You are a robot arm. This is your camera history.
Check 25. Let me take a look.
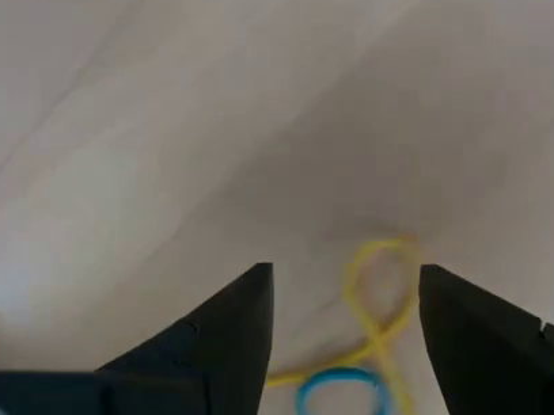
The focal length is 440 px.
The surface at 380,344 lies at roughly 5.3 in from the camera.
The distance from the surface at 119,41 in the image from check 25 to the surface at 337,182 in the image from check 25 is 2.6 in.
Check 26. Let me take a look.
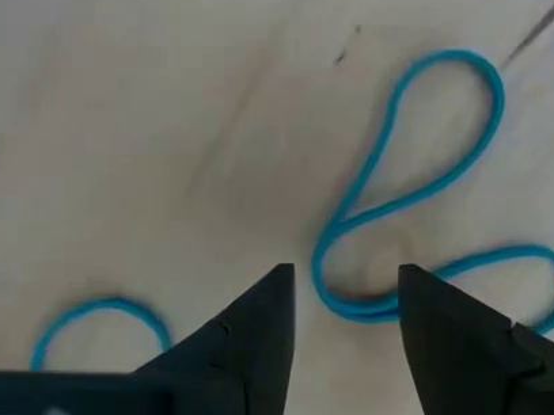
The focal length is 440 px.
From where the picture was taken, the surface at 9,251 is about 4.8 in away.
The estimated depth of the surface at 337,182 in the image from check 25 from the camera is 4.7 in.
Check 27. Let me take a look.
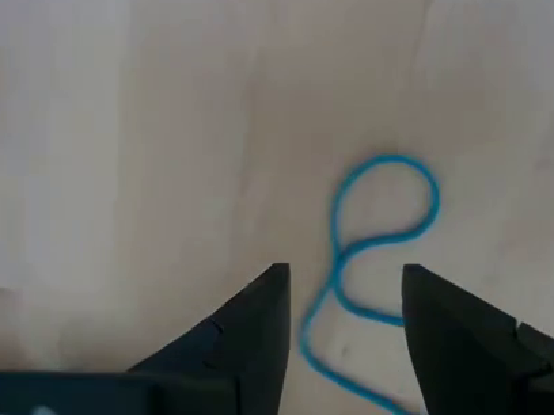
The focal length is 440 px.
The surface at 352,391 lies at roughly 7.4 in from the camera.
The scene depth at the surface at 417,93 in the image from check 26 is 4.4 in.
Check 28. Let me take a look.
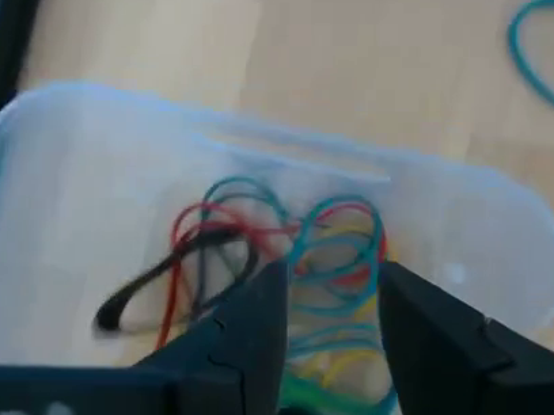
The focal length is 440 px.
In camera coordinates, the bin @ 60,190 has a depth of 7.6 in.
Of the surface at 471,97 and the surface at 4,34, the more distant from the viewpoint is the surface at 4,34.
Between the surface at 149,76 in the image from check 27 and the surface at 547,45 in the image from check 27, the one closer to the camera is the surface at 547,45 in the image from check 27.
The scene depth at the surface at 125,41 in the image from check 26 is 4.2 in.
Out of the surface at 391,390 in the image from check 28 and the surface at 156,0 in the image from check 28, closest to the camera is the surface at 391,390 in the image from check 28.
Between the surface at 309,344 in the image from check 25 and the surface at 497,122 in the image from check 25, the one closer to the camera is the surface at 497,122 in the image from check 25.
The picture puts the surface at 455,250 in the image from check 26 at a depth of 4.9 in.
